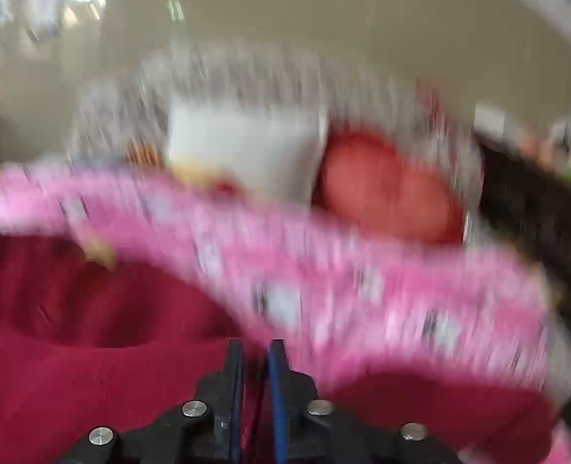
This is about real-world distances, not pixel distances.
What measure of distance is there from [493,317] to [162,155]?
0.78 metres

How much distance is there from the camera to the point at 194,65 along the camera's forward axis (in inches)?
30.04

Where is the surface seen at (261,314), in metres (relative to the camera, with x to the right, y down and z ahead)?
(-0.022, 0.076, 0.271)

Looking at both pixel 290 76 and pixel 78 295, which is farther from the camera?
pixel 290 76

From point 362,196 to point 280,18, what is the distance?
0.76 m

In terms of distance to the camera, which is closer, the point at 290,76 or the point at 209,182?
the point at 209,182

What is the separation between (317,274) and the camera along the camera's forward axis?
0.34m

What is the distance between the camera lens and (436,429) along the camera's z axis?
13.8cm

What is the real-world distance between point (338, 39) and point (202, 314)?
3.654 ft

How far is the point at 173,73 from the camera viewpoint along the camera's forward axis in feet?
2.51

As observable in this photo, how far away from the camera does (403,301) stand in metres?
0.32

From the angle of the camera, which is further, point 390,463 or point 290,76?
point 290,76

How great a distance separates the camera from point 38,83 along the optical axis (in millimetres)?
963

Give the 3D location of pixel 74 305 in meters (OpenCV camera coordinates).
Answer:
(-0.175, 0.056, 0.203)

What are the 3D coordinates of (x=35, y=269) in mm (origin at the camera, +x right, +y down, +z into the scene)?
(-235, 27, 214)

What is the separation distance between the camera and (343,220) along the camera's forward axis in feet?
2.41

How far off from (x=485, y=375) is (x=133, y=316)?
38.2cm

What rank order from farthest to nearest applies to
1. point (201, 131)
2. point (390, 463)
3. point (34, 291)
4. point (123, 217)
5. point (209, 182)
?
point (201, 131) > point (209, 182) > point (123, 217) > point (34, 291) > point (390, 463)

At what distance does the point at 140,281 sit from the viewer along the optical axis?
0.776 feet

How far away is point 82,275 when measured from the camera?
0.732 feet

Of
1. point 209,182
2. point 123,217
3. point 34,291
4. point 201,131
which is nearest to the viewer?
point 34,291

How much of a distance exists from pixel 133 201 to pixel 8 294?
22.9cm

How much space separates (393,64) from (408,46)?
10.8 centimetres
